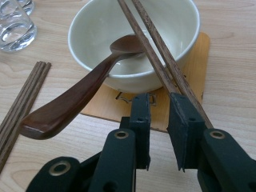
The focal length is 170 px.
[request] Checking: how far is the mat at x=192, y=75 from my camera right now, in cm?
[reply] It's 19.4 centimeters away.
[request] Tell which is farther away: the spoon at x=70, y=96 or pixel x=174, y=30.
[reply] Pixel x=174, y=30 is farther.
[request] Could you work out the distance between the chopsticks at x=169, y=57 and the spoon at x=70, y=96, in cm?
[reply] That's roughly 6.4 centimeters.
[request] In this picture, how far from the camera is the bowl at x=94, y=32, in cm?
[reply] It's 19.6 centimeters away.
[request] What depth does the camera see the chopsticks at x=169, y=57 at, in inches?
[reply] It's about 4.3 inches away.
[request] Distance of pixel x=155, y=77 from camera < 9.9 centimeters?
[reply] Nope
